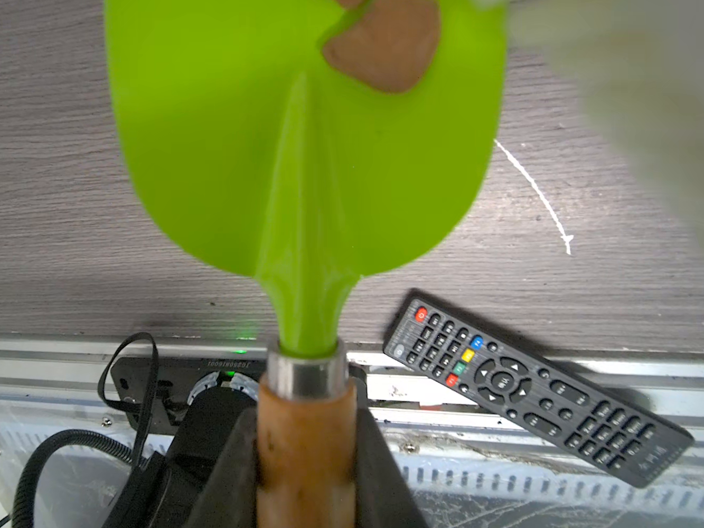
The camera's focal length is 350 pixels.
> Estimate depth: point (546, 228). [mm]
Maybe 206 millimeters.
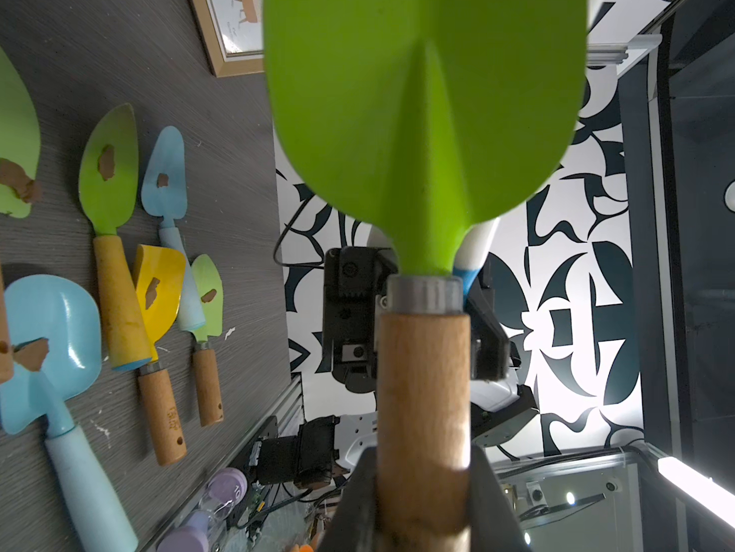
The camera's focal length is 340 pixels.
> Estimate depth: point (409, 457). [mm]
Maybe 71 millimeters.
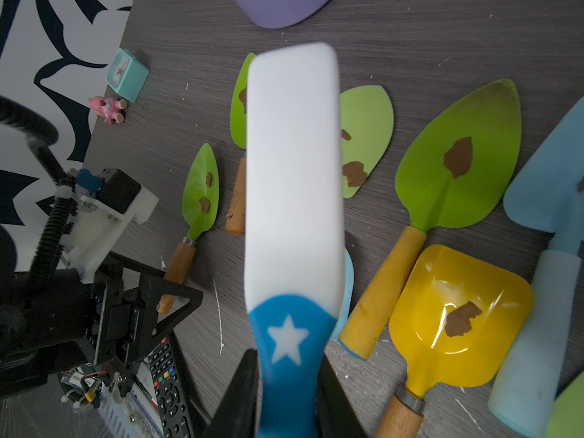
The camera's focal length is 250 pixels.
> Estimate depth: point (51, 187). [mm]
Maybe 491 millimeters.
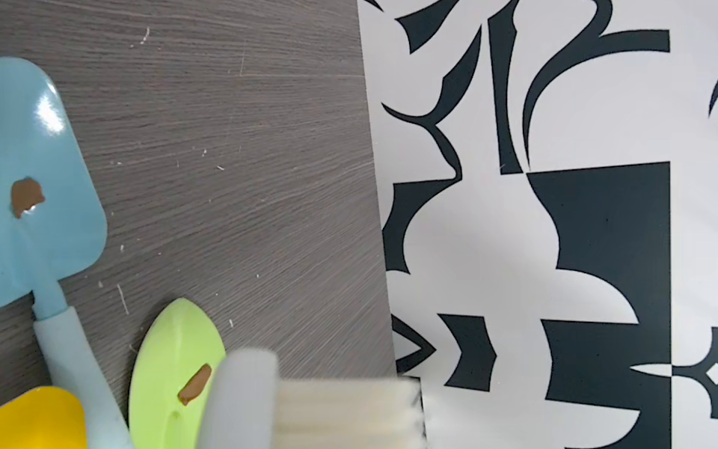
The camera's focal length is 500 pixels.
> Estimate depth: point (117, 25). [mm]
Maybe 248 millimeters.
